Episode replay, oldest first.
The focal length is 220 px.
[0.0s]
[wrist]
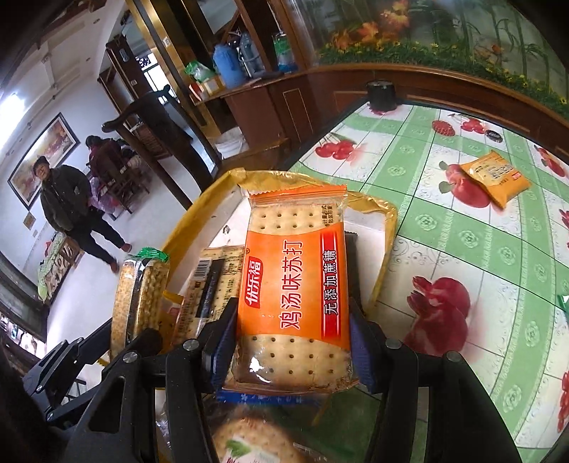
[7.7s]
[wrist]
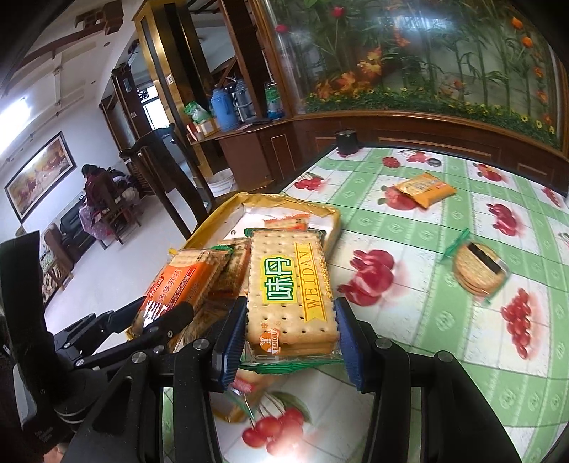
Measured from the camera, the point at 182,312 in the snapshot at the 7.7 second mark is 6.0 inches away.
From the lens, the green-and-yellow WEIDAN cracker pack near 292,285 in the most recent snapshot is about 4.7 inches away.
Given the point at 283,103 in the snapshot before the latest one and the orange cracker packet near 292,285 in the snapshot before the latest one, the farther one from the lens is the point at 283,103 in the snapshot before the latest one.
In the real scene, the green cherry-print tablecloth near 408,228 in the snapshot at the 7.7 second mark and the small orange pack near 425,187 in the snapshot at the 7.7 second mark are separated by 3.9 inches, point to point.
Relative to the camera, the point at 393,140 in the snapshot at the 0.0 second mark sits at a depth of 11.0 inches.
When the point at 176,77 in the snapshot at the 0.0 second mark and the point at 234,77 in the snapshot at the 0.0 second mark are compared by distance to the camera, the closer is the point at 234,77 in the snapshot at the 0.0 second mark.
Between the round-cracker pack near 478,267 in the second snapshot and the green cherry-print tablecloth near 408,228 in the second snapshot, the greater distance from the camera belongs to the green cherry-print tablecloth.
